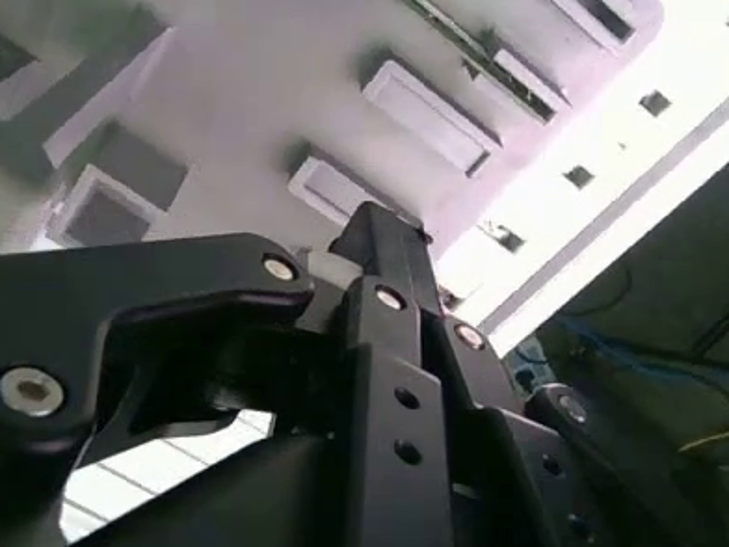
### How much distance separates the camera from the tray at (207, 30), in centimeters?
27.2 centimeters

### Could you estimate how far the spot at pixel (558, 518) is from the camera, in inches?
3.4 inches

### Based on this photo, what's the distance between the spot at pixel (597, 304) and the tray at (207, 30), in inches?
44.6 inches

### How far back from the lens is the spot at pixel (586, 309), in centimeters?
130.1 centimeters

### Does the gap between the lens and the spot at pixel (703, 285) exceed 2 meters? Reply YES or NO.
NO

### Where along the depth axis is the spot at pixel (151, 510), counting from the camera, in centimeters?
7.1 centimeters

